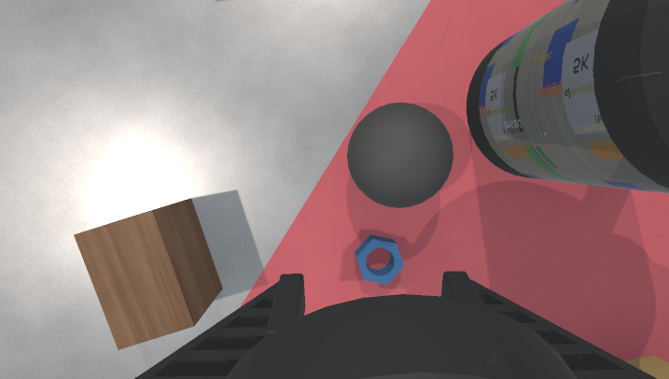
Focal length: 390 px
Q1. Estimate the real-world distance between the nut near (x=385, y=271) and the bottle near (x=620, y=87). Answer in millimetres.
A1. approx 118 mm

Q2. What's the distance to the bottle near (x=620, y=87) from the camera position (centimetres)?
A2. About 8.6 cm.

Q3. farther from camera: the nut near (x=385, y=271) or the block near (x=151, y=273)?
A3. That would be the nut.

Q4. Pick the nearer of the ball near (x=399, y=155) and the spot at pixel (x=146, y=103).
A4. I'd say the ball near (x=399, y=155).

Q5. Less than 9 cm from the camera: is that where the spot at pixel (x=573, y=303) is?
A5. No.

